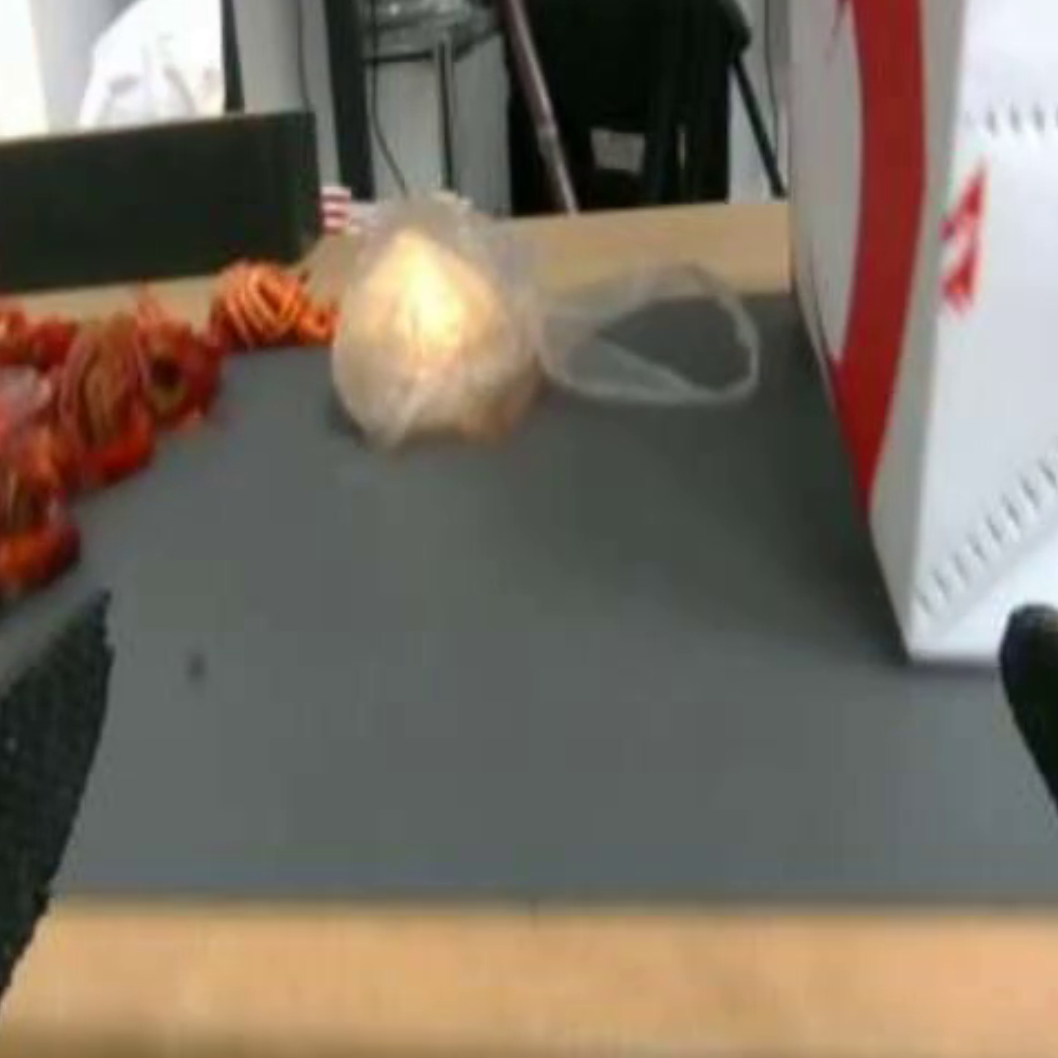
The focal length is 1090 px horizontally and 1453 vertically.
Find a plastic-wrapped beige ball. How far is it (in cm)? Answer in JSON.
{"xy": [432, 347], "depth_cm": 42.3}
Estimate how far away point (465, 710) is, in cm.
27.2
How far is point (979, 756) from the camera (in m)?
0.234
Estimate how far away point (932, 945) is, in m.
0.194
